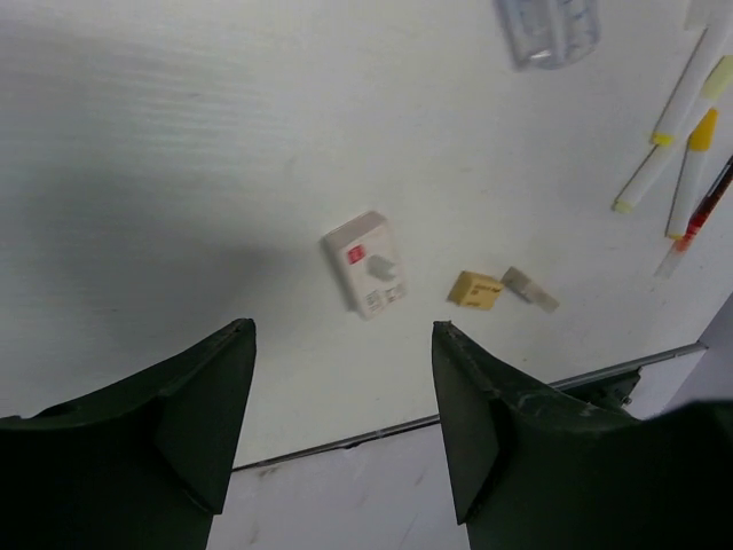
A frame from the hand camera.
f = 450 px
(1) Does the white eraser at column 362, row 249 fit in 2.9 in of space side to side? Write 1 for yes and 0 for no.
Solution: 1
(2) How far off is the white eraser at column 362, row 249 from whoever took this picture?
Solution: 225 mm
